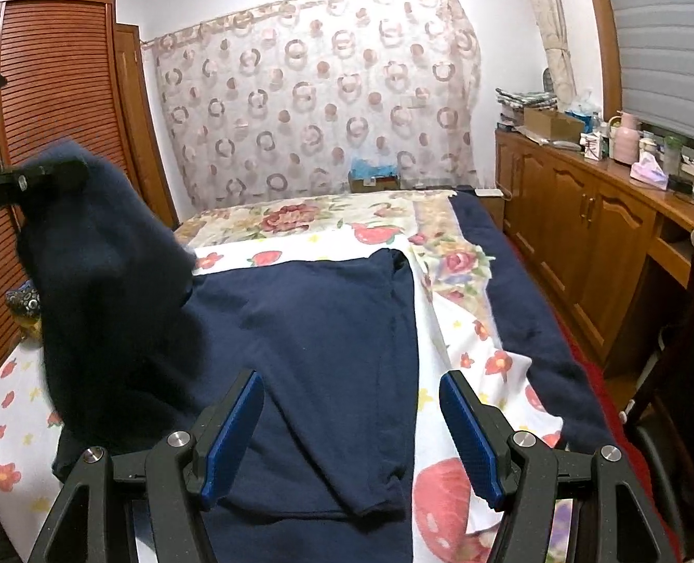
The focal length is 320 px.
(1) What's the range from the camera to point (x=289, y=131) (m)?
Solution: 2.02
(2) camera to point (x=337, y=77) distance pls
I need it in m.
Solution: 1.81
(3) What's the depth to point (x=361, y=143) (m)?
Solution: 2.03
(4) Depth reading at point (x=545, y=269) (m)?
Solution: 1.46
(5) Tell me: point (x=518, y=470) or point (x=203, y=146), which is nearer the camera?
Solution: point (x=518, y=470)
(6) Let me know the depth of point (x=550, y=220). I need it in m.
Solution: 1.36
